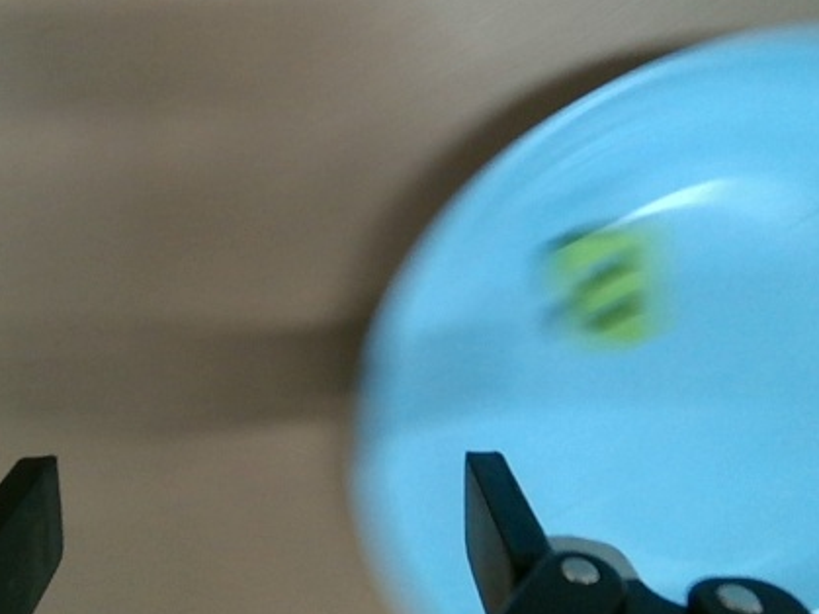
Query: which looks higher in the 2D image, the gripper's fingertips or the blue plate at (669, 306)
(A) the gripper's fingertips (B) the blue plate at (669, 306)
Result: B
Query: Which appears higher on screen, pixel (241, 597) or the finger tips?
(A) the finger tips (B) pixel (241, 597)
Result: A
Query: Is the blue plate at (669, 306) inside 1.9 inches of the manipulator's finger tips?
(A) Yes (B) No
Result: B
